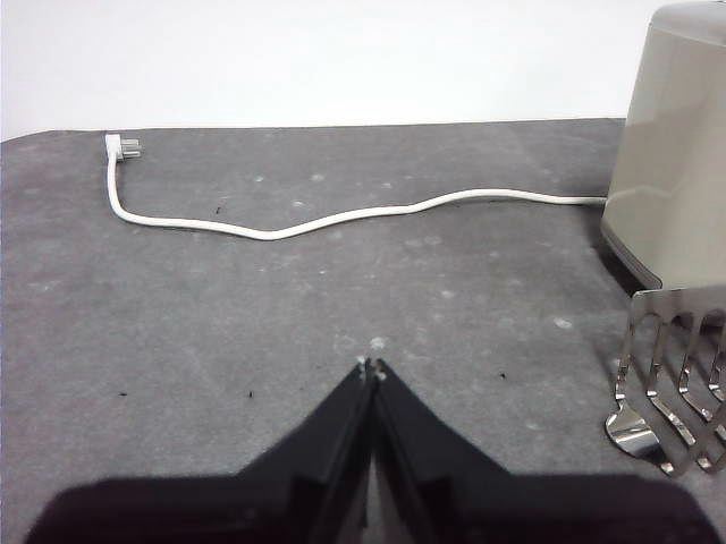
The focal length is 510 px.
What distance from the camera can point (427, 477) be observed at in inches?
3.00

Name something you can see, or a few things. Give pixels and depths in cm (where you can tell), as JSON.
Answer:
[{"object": "white power cord", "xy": [330, 220]}, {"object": "plug", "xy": [117, 144], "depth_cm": 59.9}]

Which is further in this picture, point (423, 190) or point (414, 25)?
point (414, 25)

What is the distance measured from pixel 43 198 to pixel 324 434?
0.547m

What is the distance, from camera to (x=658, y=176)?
1.085 ft

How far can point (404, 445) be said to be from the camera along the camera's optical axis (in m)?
0.087

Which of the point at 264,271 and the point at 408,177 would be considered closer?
the point at 264,271

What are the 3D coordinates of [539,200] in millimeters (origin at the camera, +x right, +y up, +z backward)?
(164, 71, -503)

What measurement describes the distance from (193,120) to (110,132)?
0.113 meters

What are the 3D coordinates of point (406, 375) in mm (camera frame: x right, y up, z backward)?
(21, -60, -301)

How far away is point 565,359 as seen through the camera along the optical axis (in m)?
0.311

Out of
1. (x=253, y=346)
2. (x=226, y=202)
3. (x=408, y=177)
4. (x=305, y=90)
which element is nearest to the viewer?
(x=253, y=346)

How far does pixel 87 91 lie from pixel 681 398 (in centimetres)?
75.6

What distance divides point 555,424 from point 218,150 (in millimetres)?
528

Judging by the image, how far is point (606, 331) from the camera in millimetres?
333

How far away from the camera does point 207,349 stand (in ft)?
1.060

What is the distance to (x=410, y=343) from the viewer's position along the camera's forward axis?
1.066ft

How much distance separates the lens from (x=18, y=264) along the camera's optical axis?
0.414 metres
